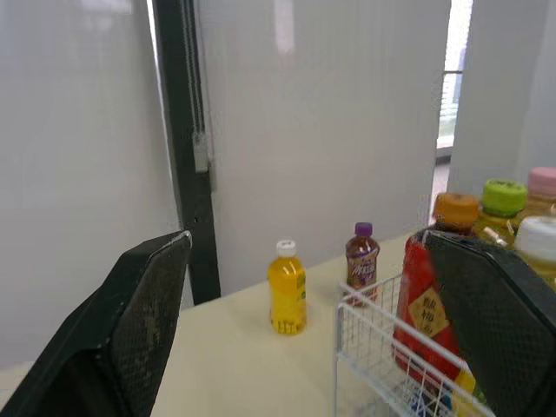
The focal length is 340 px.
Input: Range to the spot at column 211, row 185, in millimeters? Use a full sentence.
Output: Looking through the camera, the spot at column 211, row 185 is about 751 millimeters away.
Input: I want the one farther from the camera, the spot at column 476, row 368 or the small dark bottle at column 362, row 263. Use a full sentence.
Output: Of the spot at column 476, row 368 and the small dark bottle at column 362, row 263, the one with the larger depth is the small dark bottle at column 362, row 263.
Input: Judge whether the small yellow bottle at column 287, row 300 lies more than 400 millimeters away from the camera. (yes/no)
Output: yes
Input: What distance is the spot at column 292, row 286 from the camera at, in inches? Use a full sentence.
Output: Relative to the camera, the spot at column 292, row 286 sits at a depth of 20.3 inches.
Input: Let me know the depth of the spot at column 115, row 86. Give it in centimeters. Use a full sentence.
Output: Relative to the camera, the spot at column 115, row 86 sits at a depth of 61.0 centimeters.
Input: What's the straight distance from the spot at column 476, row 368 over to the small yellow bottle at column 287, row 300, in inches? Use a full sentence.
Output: As the crow flies, the spot at column 476, row 368 to the small yellow bottle at column 287, row 300 is 18.0 inches.
